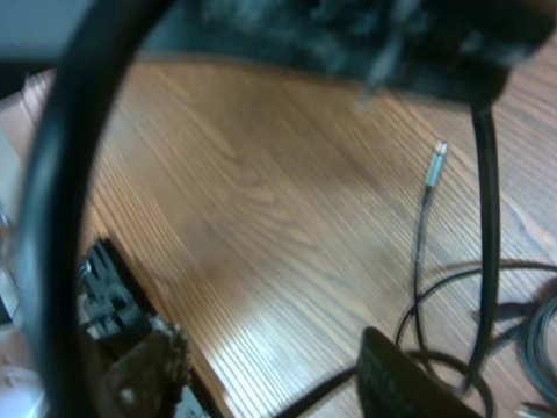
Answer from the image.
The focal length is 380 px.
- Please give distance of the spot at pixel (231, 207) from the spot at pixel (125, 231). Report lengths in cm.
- Approximately 15.5 centimetres.
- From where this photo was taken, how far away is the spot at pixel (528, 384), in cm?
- Maybe 31.9 centimetres.
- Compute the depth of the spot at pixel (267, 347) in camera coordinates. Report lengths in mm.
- Maybe 404 millimetres.
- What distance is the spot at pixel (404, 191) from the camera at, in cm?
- That's 36.4 centimetres.
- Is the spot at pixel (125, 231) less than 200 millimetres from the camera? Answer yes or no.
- No
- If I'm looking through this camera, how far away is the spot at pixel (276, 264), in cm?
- 40.6 centimetres, roughly.
